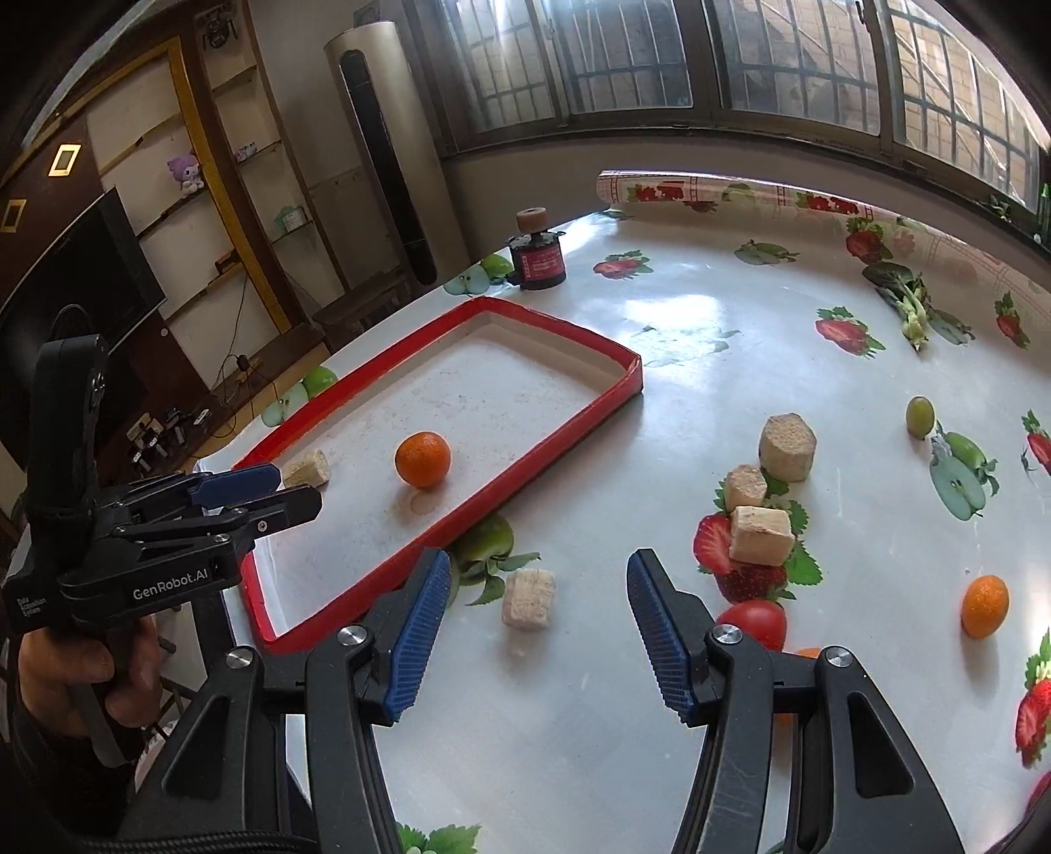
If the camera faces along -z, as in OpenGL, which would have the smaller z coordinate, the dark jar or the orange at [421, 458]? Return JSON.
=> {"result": "the dark jar"}
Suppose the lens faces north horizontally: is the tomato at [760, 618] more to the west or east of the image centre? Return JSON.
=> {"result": "east"}
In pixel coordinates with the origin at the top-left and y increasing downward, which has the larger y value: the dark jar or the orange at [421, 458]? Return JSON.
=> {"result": "the orange"}
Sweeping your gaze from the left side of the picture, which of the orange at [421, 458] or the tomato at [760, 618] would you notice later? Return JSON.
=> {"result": "the tomato"}
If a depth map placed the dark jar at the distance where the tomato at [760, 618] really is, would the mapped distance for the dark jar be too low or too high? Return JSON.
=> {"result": "too low"}
